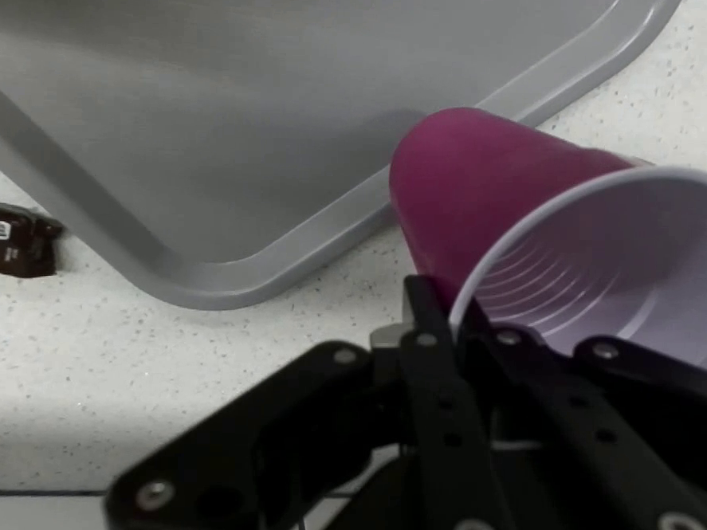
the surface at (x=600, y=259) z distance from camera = 7.9 inches
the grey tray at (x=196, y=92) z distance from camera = 10.0 inches
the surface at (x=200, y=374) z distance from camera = 13.8 inches
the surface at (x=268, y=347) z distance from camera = 13.8 inches
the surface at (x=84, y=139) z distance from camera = 10.1 inches
